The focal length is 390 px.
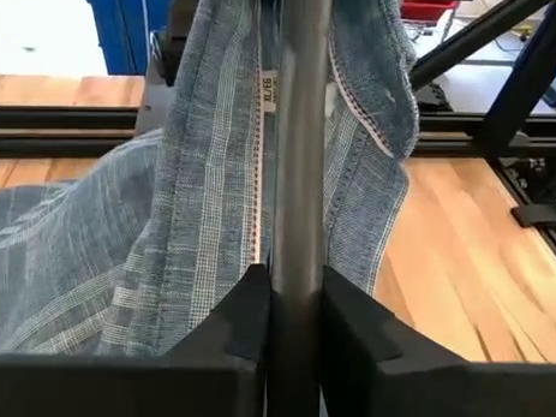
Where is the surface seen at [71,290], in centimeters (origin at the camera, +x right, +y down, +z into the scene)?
(-10.7, 4.2, 19.3)

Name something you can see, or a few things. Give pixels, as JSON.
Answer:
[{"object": "thin dark hanger", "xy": [299, 152]}]

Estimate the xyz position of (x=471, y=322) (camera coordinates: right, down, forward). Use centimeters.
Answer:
(17.2, 10.2, 35.4)

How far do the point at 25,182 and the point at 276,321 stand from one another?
1.358 ft

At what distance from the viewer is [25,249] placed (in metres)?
0.225

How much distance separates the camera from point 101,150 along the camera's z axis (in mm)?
432

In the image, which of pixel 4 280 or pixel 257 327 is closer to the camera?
pixel 257 327

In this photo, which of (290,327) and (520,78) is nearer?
(290,327)

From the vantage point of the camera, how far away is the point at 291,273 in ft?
0.285

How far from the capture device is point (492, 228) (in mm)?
438

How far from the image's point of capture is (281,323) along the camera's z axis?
84 mm

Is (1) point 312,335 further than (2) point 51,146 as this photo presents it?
No

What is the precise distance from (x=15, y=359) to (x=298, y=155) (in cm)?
7.0

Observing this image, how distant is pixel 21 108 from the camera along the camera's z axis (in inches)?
18.02

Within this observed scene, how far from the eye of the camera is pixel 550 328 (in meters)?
0.361

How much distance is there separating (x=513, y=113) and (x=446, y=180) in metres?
0.110

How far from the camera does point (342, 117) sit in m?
0.132

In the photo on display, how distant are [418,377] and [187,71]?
116 mm
